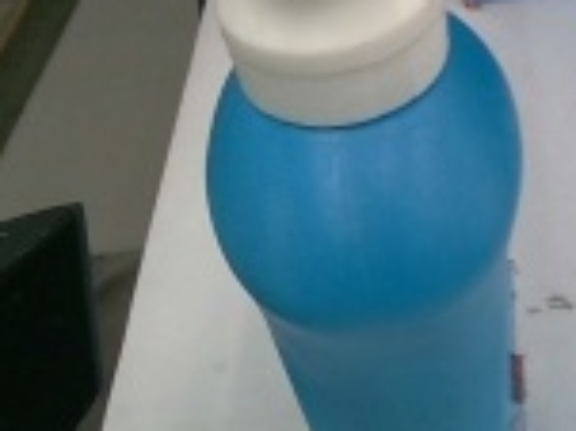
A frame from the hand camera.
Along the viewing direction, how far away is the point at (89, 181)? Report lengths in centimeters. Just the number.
140.1
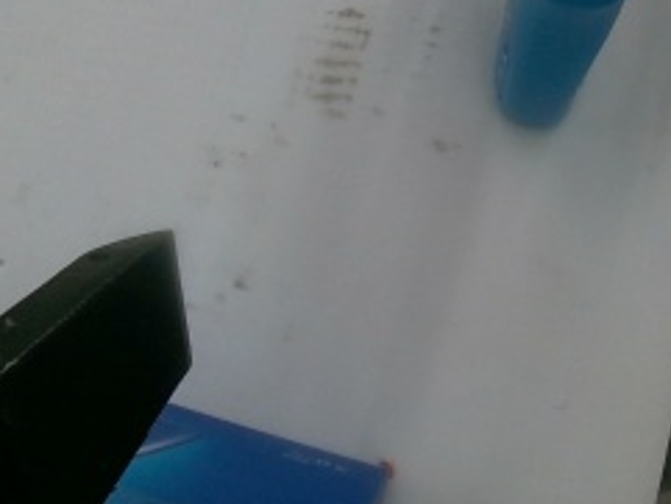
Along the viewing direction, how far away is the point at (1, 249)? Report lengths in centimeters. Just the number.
40.0
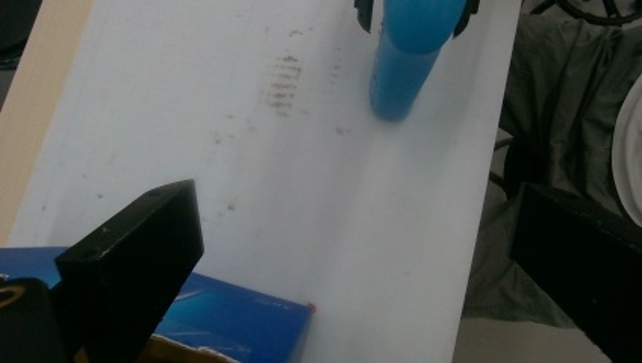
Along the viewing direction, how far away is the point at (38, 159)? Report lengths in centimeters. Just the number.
38.5
